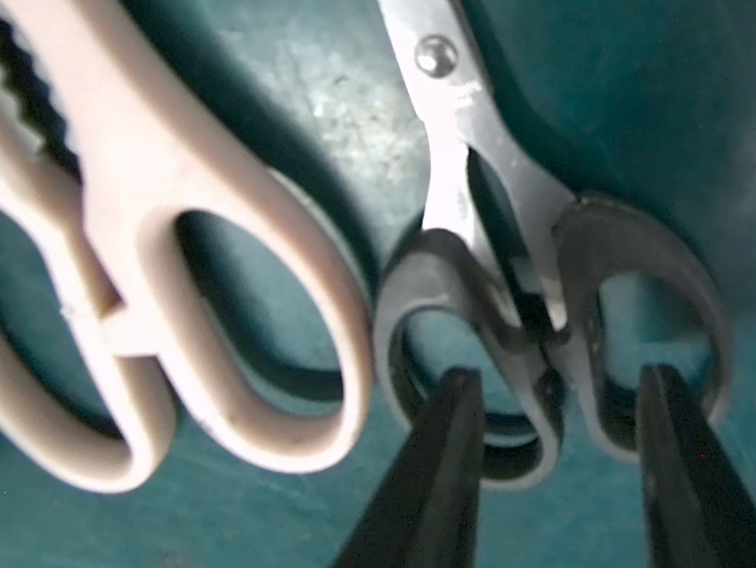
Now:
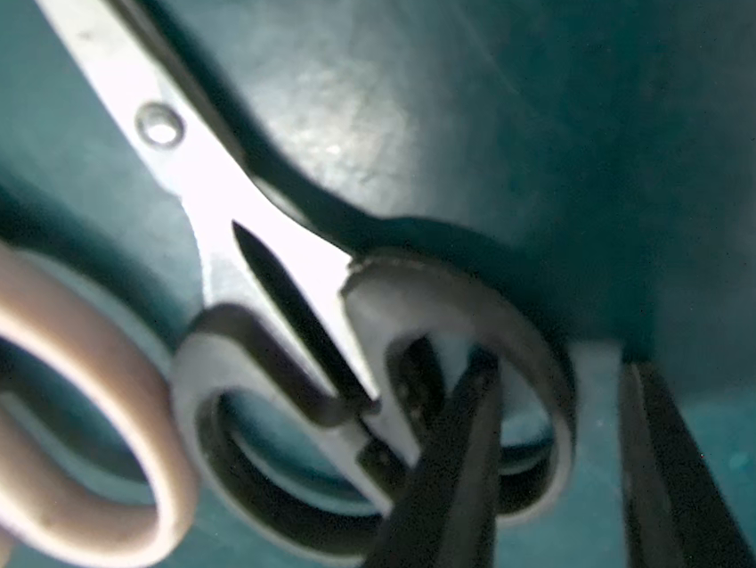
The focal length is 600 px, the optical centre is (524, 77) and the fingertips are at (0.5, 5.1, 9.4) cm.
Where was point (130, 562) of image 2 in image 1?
[302, 465]
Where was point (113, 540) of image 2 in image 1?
[287, 444]
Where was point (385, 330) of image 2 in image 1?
[589, 263]
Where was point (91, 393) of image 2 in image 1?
[317, 301]
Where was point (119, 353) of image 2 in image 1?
[337, 265]
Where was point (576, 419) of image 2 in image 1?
[730, 367]
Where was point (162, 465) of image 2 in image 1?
[358, 375]
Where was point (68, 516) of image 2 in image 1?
[248, 417]
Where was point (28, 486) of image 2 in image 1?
[221, 384]
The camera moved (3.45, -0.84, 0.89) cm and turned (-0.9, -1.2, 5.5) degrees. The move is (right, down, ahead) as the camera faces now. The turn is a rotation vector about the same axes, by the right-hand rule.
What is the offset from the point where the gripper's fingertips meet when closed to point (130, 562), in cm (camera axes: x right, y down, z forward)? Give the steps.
Match in image 1: (302, 465)
Lens distortion: small
Without the rotation = (302, 465) rotated by (0.9, 1.2, -5.5) degrees = (355, 468)
Shift in x = 355 - 130 = 225 px
Pixels from centre = 355 - 524 = -169 px
Depth = (focal length * move right - pixels from centre * move ahead) / shift = (600 * 3.45 - (-169) * 0.89) / 225 = (2070 - (-150.41)) / 225 = 2220.41 / 225 = 9.9 cm
Right of the camera ~ -6.5 cm
Down from the camera ~ 7.5 cm
From the fingertips = (right, down, depth) - fingertips = (-6.5, 7.5, 9.9) - (0.5, 5.1, 9.4) = (-7.0, 2.4, 0.5) cm
Would the fingertips close on that exact spot? no
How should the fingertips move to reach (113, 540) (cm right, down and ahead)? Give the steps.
Match in image 1: (287, 444)
Lens distortion: small
Without the rotation = (287, 444) rotated by (0.9, 1.2, -5.5) degrees = (339, 449)
Shift in x = 339 - 113 = 226 px
Pixels from centre = 339 - 524 = -185 px
Depth = (focal length * move right - pixels from centre * move ahead) / shift = (600 * 3.45 - (-185) * 0.89) / 226 = (2070 - (-164.65)) / 226 = 2234.65 / 226 = 9.9 cm
Right of the camera ~ -6.8 cm
Down from the camera ~ 7.2 cm
From the fingertips = (right, down, depth) - fingertips = (-6.8, 7.2, 9.9) - (0.5, 5.1, 9.4) = (-7.3, 2.1, 0.5) cm
Would the fingertips close on that exact spot? no
